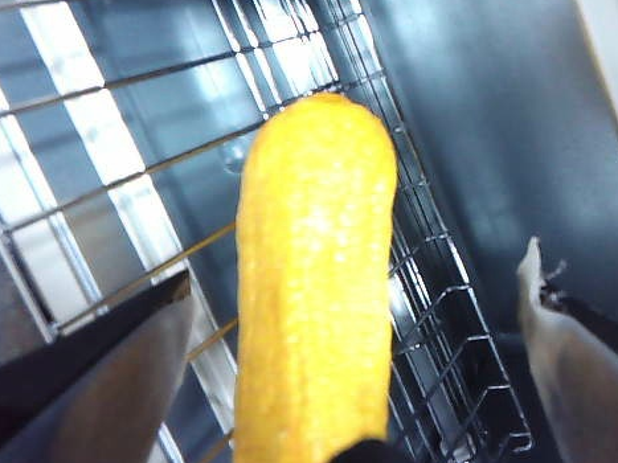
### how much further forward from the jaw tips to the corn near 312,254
13 mm.

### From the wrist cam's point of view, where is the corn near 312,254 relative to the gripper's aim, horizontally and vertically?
Left: 12 mm, up: 1 mm.

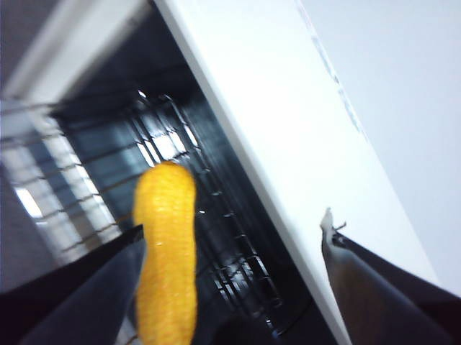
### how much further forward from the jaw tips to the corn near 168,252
57 mm.

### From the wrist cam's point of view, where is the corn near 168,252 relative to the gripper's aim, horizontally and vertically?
Left: 43 mm, down: 49 mm.

